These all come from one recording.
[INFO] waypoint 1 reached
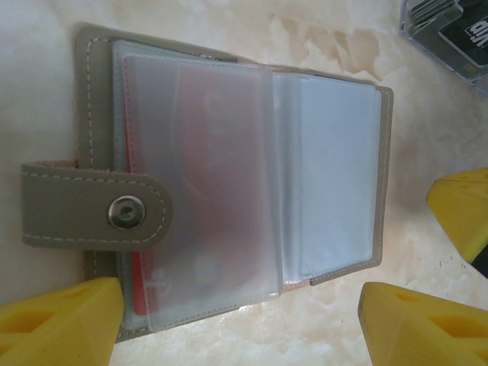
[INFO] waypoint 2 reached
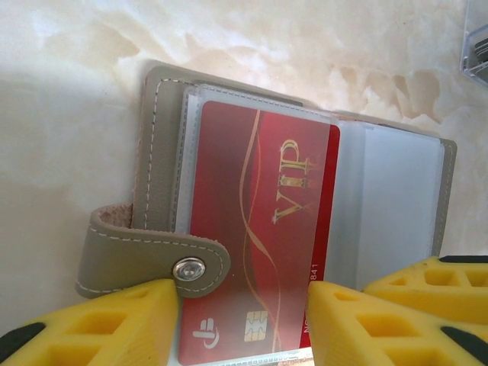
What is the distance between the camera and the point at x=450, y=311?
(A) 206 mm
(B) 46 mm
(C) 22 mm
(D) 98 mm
D
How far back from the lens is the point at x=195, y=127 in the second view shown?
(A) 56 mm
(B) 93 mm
B
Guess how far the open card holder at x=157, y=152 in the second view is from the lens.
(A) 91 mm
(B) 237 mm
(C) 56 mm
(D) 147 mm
A
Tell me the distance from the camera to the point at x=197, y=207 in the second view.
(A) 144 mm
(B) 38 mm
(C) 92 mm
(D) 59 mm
C
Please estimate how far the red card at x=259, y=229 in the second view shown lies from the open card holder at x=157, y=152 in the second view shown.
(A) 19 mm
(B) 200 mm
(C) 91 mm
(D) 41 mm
D
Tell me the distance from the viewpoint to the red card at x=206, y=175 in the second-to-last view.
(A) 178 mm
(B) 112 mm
B
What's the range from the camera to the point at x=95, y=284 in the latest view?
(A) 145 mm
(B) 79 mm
B
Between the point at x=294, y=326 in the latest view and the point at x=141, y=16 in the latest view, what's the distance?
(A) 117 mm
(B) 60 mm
A
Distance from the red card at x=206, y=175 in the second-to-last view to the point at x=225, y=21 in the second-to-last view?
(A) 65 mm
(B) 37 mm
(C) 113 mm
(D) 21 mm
A
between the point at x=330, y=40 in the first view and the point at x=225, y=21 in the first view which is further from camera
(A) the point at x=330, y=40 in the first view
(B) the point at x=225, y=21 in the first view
A
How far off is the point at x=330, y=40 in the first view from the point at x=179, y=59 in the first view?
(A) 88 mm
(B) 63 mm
A
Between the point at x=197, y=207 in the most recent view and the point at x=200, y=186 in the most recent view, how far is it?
6 mm
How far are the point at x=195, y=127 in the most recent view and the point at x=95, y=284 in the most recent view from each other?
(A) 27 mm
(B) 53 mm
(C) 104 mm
B
